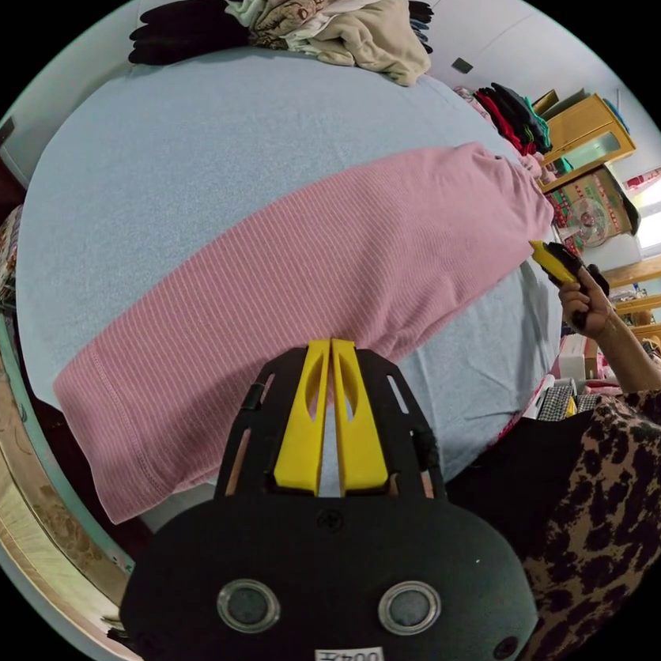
1. Based on this photo, what's the distance between the surface at x=354, y=217 and the surface at x=241, y=185 (m)?
0.116
2. I want to know how far the surface at x=241, y=185 is from the camera. Answer in m.
0.183
3. How distant is the surface at x=345, y=152 from the surface at x=432, y=338 (m)?
0.248
4. What's the range from the camera to the surface at x=453, y=251 (m)?
0.244
